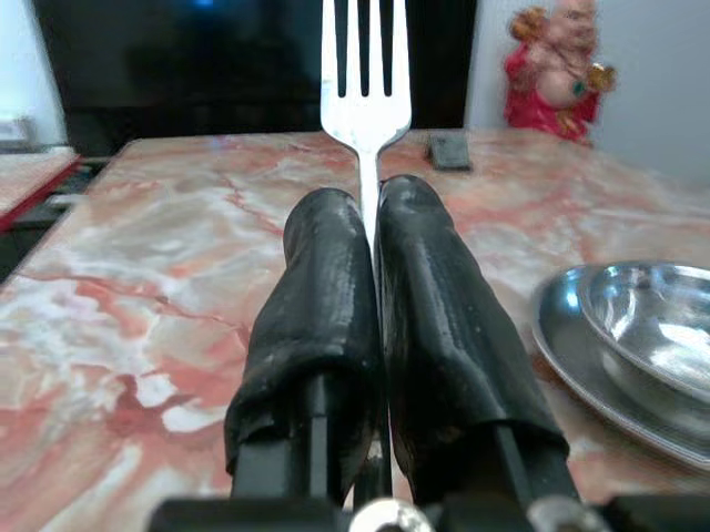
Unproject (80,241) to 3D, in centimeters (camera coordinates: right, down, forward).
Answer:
(-27.1, -2.1, 45.1)

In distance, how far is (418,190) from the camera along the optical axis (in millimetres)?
91

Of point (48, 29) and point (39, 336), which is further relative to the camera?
point (48, 29)

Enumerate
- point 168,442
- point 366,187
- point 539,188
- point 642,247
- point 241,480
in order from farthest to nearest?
point 539,188 → point 642,247 → point 168,442 → point 366,187 → point 241,480

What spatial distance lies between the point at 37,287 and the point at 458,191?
18.99 inches

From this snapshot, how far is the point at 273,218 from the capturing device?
504mm

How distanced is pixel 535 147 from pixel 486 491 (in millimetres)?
888

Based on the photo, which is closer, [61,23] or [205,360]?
[205,360]

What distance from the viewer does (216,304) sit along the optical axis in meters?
0.351

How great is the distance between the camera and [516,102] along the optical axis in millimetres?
1245

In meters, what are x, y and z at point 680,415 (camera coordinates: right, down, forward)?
(0.159, 0.074, 0.213)

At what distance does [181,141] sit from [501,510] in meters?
0.891

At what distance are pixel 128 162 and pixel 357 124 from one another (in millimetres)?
701

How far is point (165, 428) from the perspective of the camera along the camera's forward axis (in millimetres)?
246

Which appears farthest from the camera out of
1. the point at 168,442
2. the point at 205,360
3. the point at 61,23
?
the point at 61,23

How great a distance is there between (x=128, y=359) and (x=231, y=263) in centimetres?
13.7

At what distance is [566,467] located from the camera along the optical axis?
66mm

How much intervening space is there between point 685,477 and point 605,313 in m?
0.108

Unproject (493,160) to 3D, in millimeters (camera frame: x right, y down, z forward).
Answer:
(242, -172, 752)

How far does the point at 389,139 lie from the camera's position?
0.361 feet

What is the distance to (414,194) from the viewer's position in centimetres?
9.0

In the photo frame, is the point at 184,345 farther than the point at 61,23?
No

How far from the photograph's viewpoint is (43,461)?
22.6 cm
